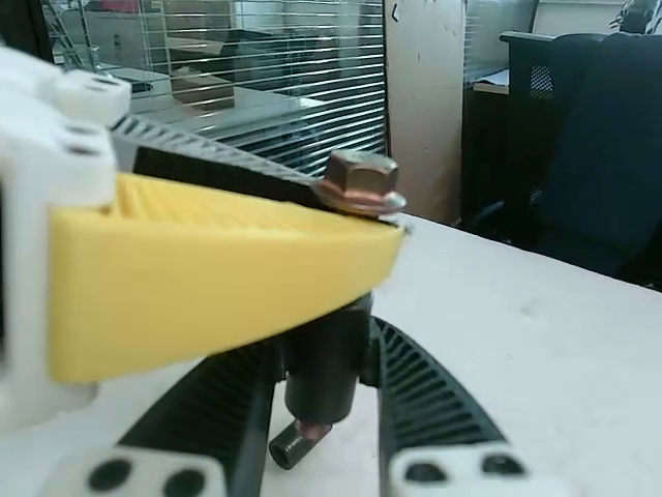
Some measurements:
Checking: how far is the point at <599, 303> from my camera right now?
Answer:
Approx. 43 cm
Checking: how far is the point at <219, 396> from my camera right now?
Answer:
Approx. 9 cm
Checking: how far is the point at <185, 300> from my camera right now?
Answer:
Approx. 7 cm
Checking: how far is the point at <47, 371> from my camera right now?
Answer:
Approx. 6 cm
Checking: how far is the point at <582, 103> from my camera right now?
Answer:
Approx. 51 cm
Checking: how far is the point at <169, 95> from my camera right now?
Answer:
Approx. 90 cm
